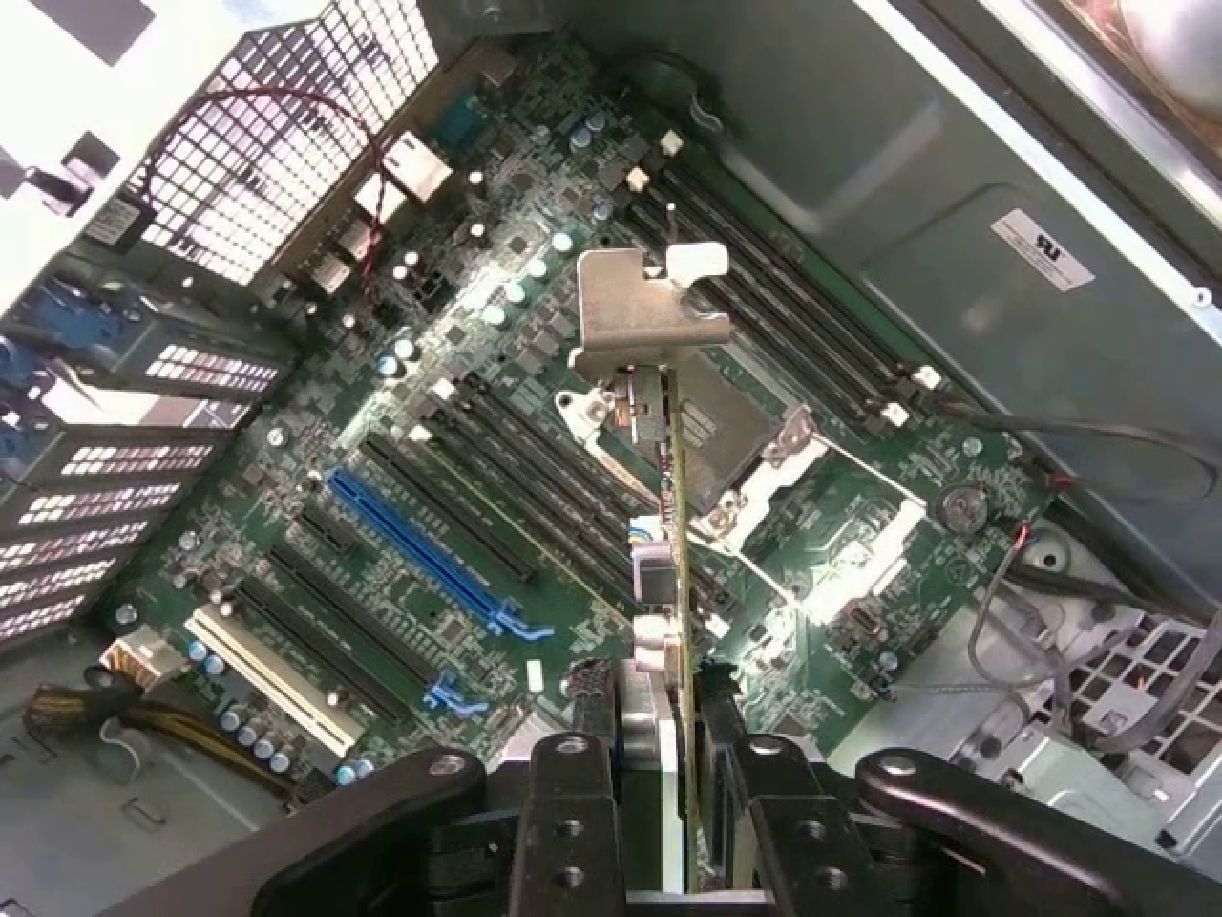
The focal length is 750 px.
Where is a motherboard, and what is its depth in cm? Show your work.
Position in the image: (388, 577)
Opposite edges: (300, 310), (855, 723)
Size in the image = √((855 - 300)² + (723 - 310)²) = 692 px
Real size ≈ 29.9 cm
Distance = focal length × real size / size in the image = 750 × 29.9 / 692 = 32.4 cm
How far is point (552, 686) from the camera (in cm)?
32.8
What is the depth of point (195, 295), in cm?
25.2
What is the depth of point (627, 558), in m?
0.323
